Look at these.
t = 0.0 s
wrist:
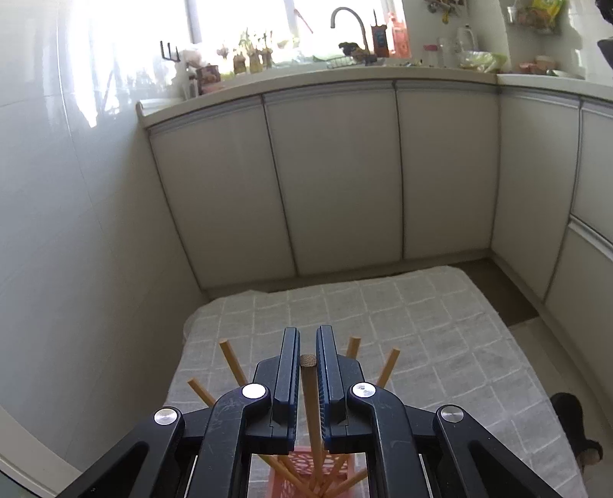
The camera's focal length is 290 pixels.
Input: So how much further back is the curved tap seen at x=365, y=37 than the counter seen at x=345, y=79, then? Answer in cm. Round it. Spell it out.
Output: twenty-three centimetres
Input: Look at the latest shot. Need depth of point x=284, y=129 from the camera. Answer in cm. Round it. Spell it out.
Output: seventy-eight centimetres
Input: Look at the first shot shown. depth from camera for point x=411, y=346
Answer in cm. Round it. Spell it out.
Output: forty-three centimetres
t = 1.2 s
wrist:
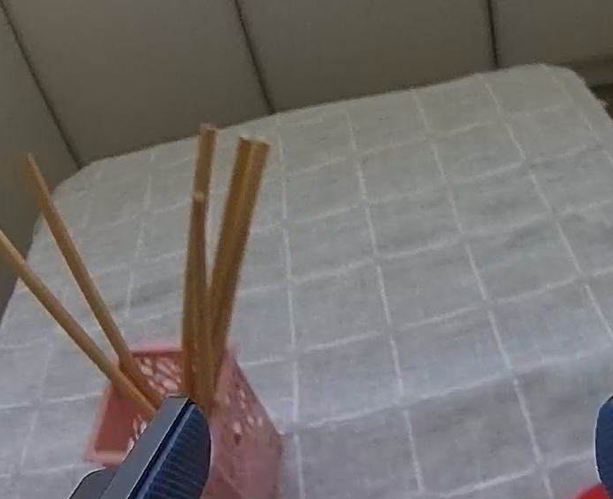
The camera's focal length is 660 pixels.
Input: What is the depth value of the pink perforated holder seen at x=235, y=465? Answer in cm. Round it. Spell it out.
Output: thirty-four centimetres
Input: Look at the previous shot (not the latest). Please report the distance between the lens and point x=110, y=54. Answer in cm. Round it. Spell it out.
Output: fifty-one centimetres
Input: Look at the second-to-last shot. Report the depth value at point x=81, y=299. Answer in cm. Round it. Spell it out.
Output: forty-five centimetres
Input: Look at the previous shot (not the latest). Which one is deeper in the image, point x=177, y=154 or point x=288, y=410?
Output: point x=177, y=154
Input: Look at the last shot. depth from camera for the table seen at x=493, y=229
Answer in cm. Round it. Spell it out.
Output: fifty centimetres
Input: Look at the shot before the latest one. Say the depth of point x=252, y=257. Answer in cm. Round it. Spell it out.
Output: one hundred centimetres
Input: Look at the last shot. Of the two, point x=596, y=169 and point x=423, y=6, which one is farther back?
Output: point x=423, y=6
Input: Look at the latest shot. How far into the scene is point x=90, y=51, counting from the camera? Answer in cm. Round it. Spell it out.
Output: one hundred five centimetres
